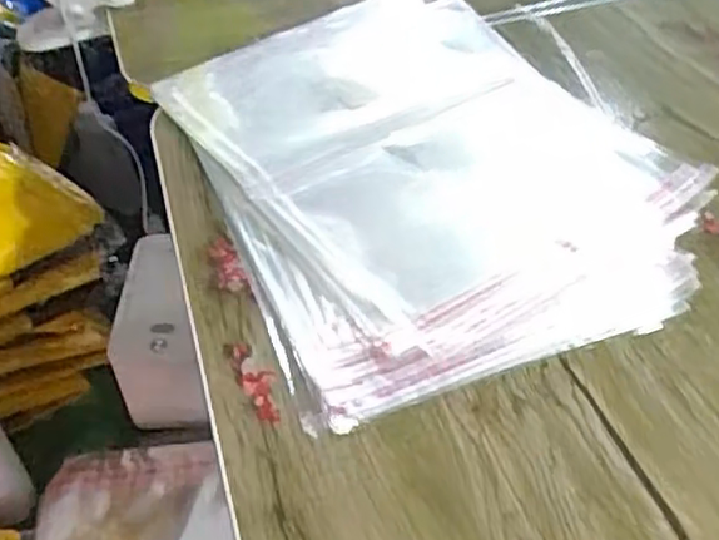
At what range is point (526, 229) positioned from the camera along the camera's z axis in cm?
59.3

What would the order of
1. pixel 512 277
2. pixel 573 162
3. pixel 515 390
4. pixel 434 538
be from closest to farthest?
pixel 434 538, pixel 515 390, pixel 512 277, pixel 573 162

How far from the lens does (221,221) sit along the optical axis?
620mm

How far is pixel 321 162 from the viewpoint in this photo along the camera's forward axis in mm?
669

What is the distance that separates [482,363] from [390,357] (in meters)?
0.057

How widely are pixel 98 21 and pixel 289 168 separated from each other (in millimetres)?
330

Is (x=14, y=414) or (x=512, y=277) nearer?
(x=512, y=277)

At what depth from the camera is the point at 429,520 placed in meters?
0.454

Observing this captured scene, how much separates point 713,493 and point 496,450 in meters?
0.115

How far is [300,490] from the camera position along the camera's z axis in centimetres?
46.6

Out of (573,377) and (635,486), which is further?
(573,377)

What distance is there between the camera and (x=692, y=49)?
2.628 ft

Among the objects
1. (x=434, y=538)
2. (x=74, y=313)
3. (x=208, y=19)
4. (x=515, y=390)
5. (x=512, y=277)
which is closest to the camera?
(x=434, y=538)

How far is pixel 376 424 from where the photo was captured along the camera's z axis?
49.4cm

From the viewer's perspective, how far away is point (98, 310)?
103.5 cm

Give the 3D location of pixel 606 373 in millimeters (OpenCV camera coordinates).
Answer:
(151, 63, 517)

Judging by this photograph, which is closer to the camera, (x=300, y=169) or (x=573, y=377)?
(x=573, y=377)

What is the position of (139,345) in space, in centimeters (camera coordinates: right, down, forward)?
(-25.4, 8.6, 97.6)

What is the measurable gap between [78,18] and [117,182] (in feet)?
1.421

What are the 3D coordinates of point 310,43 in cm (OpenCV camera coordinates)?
(-4.8, -22.0, 80.8)

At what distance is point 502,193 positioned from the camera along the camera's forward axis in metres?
0.617

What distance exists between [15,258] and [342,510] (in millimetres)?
564

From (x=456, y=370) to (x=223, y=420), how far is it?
0.144 meters
